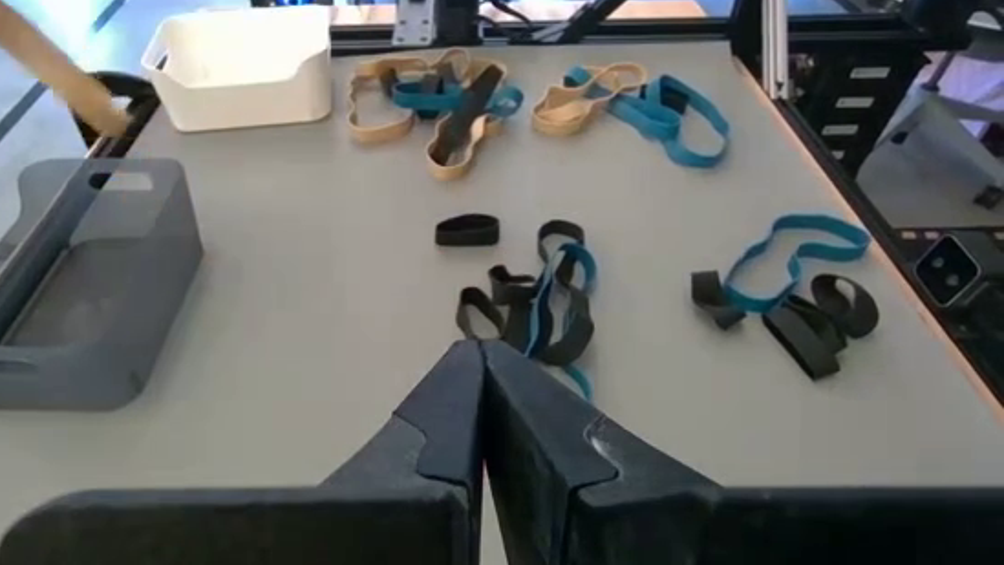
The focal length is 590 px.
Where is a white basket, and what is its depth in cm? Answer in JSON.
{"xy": [233, 61], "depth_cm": 73.8}
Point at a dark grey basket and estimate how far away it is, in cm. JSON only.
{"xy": [66, 304], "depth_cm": 47.3}
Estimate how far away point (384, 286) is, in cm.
47.8
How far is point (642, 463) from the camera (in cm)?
6.3
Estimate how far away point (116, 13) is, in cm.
308.0
